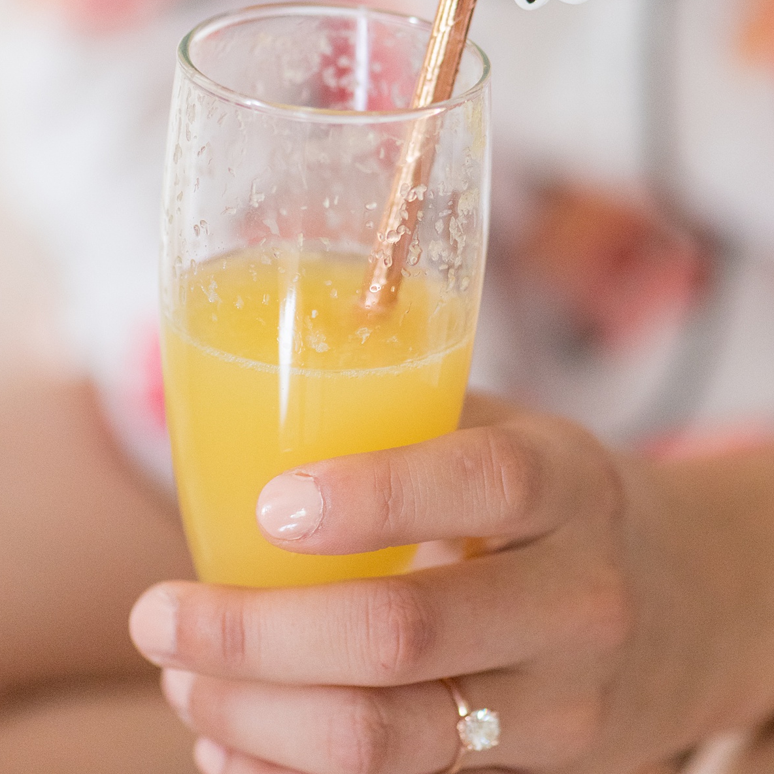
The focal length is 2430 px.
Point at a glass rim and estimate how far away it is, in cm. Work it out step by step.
Location: (301, 108)
Endpoints: (177, 48), (487, 82)
Size in pixels = sqrt((487 - 177)^2 + (82 - 48)^2) = 312 px
Actual size: about 5.5 cm
Distance = focal length * actual size / size in pixels = 2430 * 5.5 / 312 = 42.8 cm
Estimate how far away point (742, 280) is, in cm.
65.5
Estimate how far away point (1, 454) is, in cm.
60.3
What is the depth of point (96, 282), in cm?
64.4
